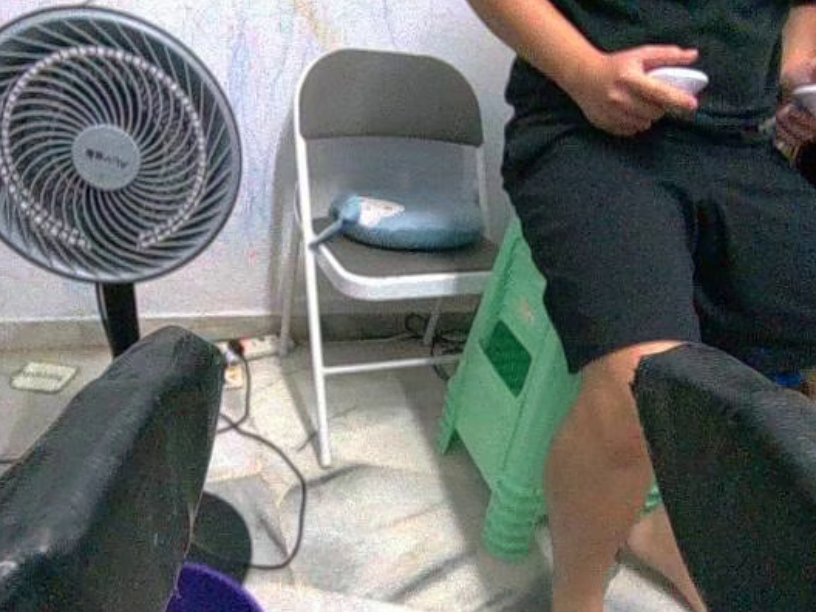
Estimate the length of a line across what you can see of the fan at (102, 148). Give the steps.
Actual size: about 25.9 cm
Endpoints: (7, 243), (195, 57)
Size in the image = sqrt((195 - 7)^2 + (243 - 57)^2) = 264 px
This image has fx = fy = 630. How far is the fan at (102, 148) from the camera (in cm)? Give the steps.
Distance from the camera = focal length * actual size / size in the image = 630 * 25.9 / 264 = 61.8 cm
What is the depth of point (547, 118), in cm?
83.3
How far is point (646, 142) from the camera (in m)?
0.779
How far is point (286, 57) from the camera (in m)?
1.249
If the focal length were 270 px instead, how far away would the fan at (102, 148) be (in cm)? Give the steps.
Distance from the camera = focal length * actual size / size in the image = 270 * 25.9 / 264 = 26.5 cm
